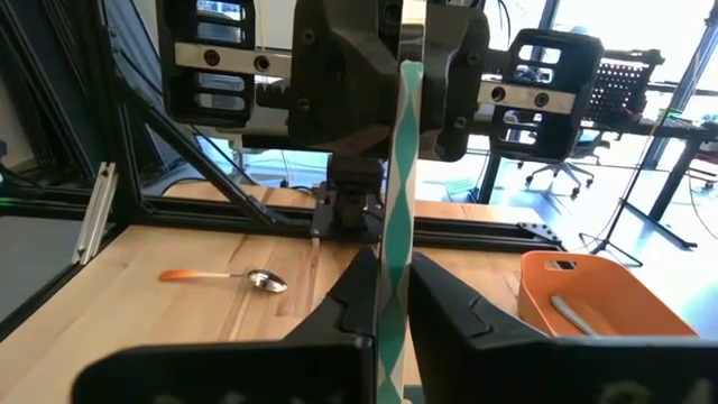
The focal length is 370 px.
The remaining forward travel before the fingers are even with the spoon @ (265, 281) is 32.6 cm.
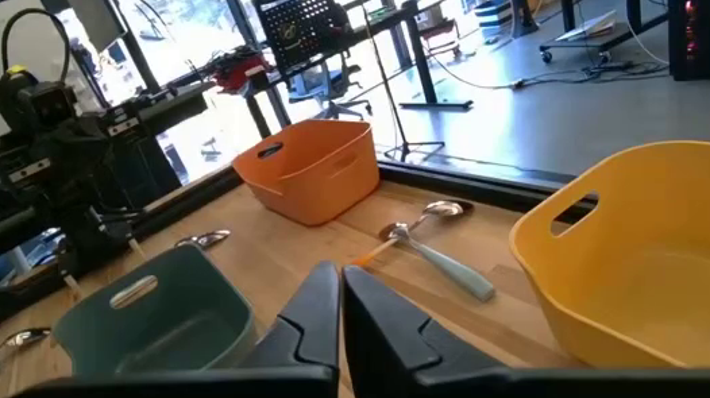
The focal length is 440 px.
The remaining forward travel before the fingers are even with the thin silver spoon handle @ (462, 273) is 21.7 cm.
